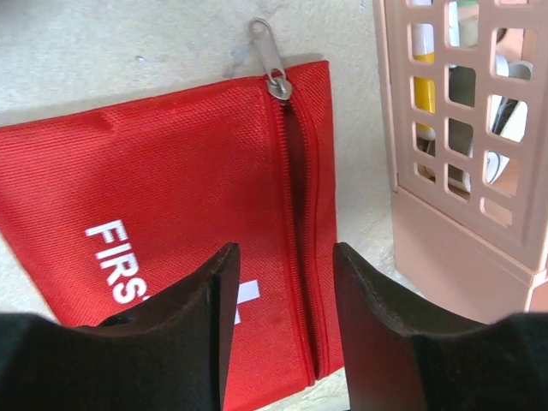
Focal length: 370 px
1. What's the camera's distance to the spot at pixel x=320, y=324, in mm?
Roughly 208 mm.
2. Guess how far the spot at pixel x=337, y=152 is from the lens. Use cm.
Roughly 18.4 cm.
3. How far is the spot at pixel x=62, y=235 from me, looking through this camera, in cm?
Roughly 13.8 cm.
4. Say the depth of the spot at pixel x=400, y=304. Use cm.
Roughly 8.3 cm.
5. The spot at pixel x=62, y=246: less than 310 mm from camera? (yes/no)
Yes.
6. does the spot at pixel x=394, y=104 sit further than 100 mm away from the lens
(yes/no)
Yes.
